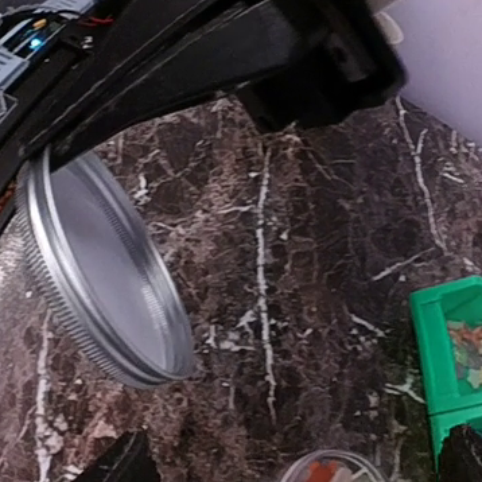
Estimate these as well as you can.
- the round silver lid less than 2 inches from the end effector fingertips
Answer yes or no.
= No.
